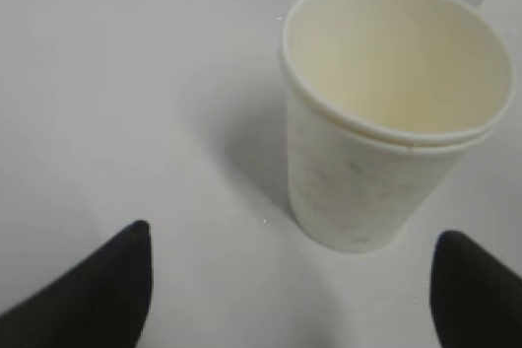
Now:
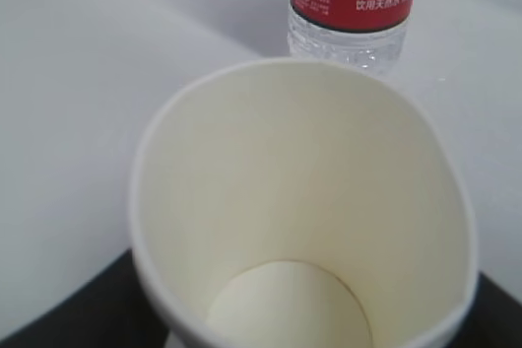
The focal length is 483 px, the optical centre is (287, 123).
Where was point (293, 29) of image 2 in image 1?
out of view
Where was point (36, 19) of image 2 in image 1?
out of view
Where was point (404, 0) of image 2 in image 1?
out of view
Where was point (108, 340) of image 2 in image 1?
on the gripper
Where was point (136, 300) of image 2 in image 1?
on the gripper
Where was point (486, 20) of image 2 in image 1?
out of view
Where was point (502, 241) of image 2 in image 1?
out of view
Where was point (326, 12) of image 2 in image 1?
out of view
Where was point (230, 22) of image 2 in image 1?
out of view
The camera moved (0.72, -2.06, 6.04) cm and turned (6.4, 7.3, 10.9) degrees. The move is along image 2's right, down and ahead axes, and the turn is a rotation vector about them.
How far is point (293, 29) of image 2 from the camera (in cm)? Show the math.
Match in image 1: out of view, so can't triangulate
Depth ≈ 26.2 cm
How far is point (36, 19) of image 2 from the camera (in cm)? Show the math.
Match in image 1: out of view, so can't triangulate
Depth ≈ 30.0 cm
